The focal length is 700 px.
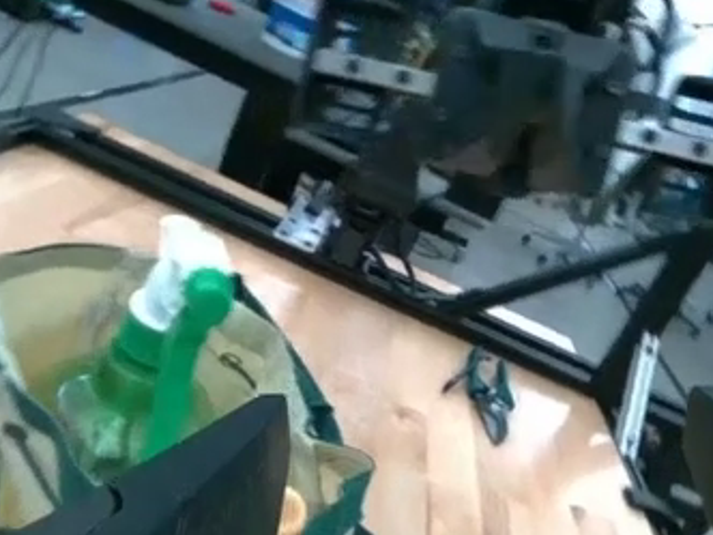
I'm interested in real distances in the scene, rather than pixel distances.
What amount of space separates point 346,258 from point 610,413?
36.6cm

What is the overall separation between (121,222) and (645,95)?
0.56 metres

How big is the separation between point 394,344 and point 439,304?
0.389ft

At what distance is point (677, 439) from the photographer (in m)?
0.83

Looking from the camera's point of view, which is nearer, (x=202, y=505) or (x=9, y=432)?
(x=202, y=505)

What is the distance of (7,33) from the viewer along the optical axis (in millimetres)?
4200

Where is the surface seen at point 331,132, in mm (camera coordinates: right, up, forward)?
(-10, 56, 295)

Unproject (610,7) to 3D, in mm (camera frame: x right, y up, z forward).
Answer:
(108, 110, 290)

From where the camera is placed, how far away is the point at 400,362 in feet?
2.30

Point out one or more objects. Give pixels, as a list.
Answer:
- green spray bottle [155,364]

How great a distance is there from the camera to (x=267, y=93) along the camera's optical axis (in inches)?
42.94

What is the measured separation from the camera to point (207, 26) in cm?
113.3

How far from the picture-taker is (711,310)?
16.324 feet

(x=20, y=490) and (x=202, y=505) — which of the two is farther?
(x=20, y=490)

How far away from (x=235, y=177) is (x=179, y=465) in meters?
1.11

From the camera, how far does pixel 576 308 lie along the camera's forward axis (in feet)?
12.48

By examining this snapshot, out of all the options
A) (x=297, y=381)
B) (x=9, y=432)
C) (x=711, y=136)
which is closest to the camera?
(x=9, y=432)

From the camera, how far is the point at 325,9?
29.2cm
